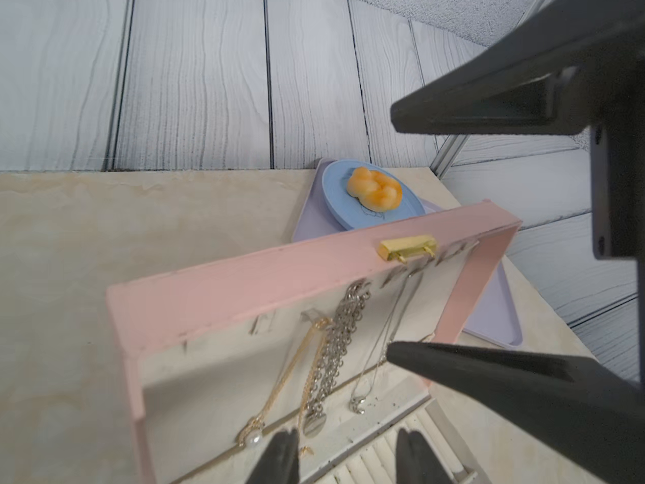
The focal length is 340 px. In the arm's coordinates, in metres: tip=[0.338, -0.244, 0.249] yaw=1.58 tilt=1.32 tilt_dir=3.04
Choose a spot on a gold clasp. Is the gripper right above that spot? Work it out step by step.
Gold clasp: at (406, 248)
Spot straight below the gripper: below the image
Offset right in the image ≈ 0.032 m
Offset up in the image ≈ 0.076 m
Image right, in the arm's axes = (cos(yaw), sin(yaw)) = (cos(1.58), sin(1.58)) = (-0.009, 1.000)
Image up, in the arm's axes = (-sin(yaw), cos(yaw)) = (-1.000, -0.009)
Move = offset right × image right + offset up × image up = 0.032 × (-0.009, 1.000) + 0.076 × (-1.000, -0.009) = (-0.076, 0.031) m
Goal = tip + move = (0.338, -0.244) + (-0.076, 0.031) = (0.262, -0.213) m
Length of the move = √((-0.076)² + 0.031²) = 0.082 m
Lined up (within 0.02 m)? 0.082 ≥ 0.02, so no
